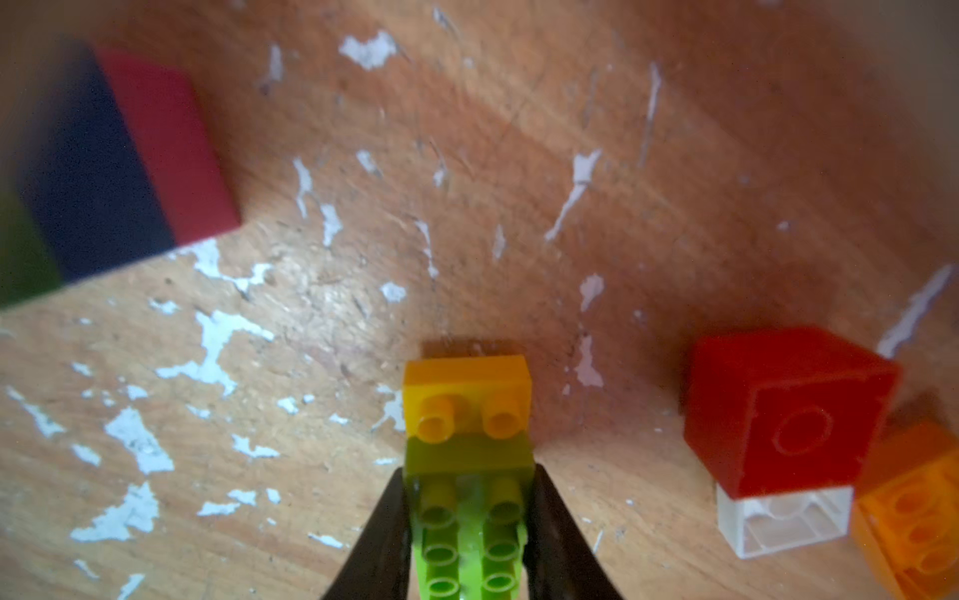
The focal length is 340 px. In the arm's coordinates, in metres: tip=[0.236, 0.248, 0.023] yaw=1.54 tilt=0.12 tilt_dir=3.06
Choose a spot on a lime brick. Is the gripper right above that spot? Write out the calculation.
Lime brick: pixel (469, 541)
Spot straight below the gripper: (471, 483)
Offset right in the image ≈ -0.001 m
Offset up in the image ≈ -0.007 m
Image right, in the arm's axes = (cos(yaw), sin(yaw)) = (cos(1.54), sin(1.54)) = (0.031, 1.000)
Image up, in the arm's axes = (-sin(yaw), cos(yaw)) = (-1.000, 0.031)
Move = offset right × image right + offset up × image up = -0.001 × (0.031, 1.000) + (-0.007) × (-1.000, 0.031) = (0.007, -0.001) m
New position = tip + move = (0.236, 0.248) + (0.007, -0.001) = (0.243, 0.247) m
Distance to move = √(0.007² + (-0.001)²) = 0.007 m
Lined up (within 0.02 m)? 0.007 < 0.02, so yes
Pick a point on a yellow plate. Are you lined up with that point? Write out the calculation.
Yellow plate: pixel (467, 385)
Spot straight below the gripper: (471, 483)
Offset right in the image ≈ -0.002 m
Offset up in the image ≈ 0.033 m
Image right, in the arm's axes = (cos(yaw), sin(yaw)) = (cos(1.54), sin(1.54)) = (0.031, 1.000)
Image up, in the arm's axes = (-sin(yaw), cos(yaw)) = (-1.000, 0.031)
Move = offset right × image right + offset up × image up = -0.002 × (0.031, 1.000) + 0.033 × (-1.000, 0.031) = (-0.033, -0.001) m
New position = tip + move = (0.236, 0.248) + (-0.033, -0.001) = (0.203, 0.247) m
Distance to move = √((-0.033)² + (-0.001)²) = 0.033 m
Lined up (within 0.02 m)? 0.033 ≥ 0.02, so no
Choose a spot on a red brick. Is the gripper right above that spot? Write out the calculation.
Red brick: pixel (789, 410)
Spot straight below the gripper: (471, 483)
Offset right in the image ≈ 0.071 m
Offset up in the image ≈ 0.031 m
Image right, in the arm's axes = (cos(yaw), sin(yaw)) = (cos(1.54), sin(1.54)) = (0.031, 1.000)
Image up, in the arm's axes = (-sin(yaw), cos(yaw)) = (-1.000, 0.031)
Move = offset right × image right + offset up × image up = 0.071 × (0.031, 1.000) + 0.031 × (-1.000, 0.031) = (-0.029, 0.072) m
New position = tip + move = (0.236, 0.248) + (-0.029, 0.072) = (0.207, 0.320) m
Distance to move = √((-0.029)² + 0.072²) = 0.078 m
Lined up (within 0.02 m)? 0.078 ≥ 0.02, so no
